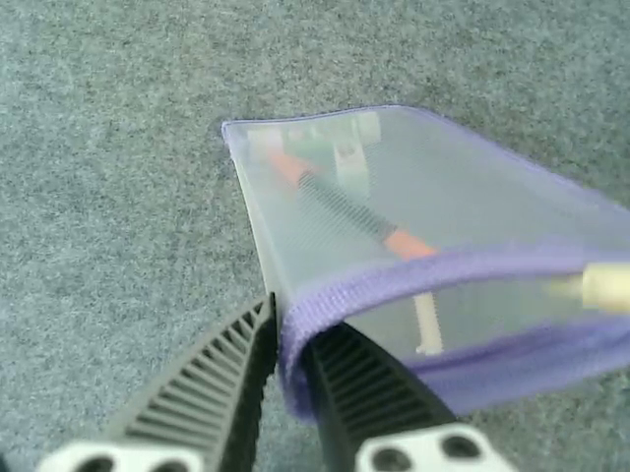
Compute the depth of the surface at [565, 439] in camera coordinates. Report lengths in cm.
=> 28.7 centimetres.
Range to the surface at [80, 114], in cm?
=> 28.4 centimetres.
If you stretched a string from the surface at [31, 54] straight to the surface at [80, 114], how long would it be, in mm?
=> 51 millimetres.
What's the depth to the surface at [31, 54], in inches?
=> 11.3 inches.
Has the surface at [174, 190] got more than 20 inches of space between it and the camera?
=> No.
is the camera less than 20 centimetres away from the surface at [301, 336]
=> Yes.
